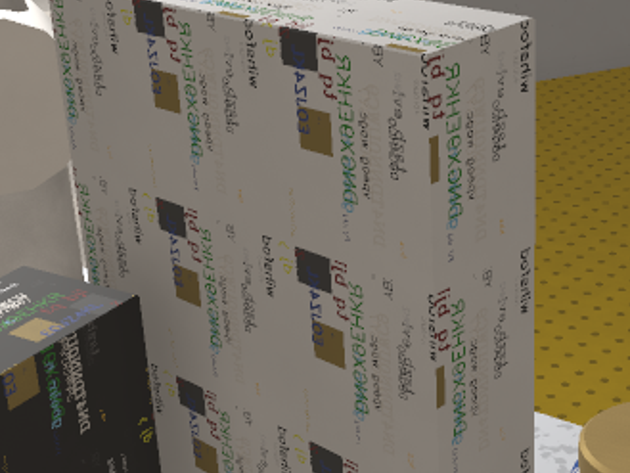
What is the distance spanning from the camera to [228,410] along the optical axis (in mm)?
561

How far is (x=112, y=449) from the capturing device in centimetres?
54.8

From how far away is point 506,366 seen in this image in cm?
49.0

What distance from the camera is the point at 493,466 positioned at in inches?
19.65

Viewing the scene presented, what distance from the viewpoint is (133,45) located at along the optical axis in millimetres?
528

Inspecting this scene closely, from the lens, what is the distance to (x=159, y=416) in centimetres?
60.2

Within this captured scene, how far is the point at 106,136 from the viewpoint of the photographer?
0.562 metres

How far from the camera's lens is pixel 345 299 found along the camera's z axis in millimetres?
484

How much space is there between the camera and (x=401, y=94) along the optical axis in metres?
0.432
